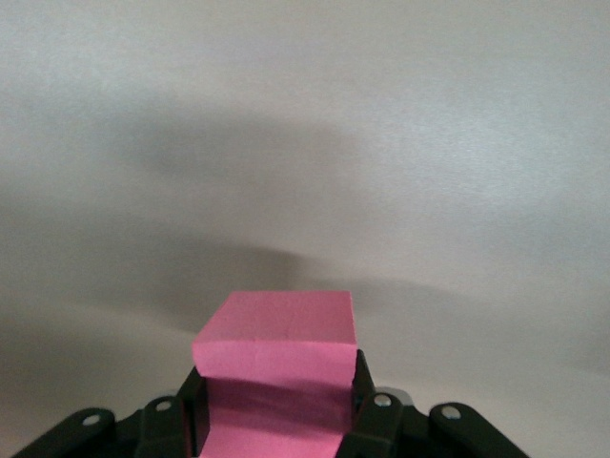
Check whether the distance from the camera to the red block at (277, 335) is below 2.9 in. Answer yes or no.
no

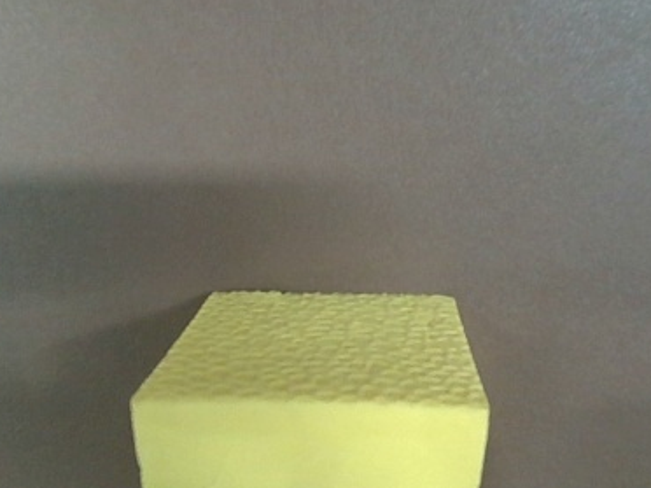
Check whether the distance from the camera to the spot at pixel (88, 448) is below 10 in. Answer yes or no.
yes

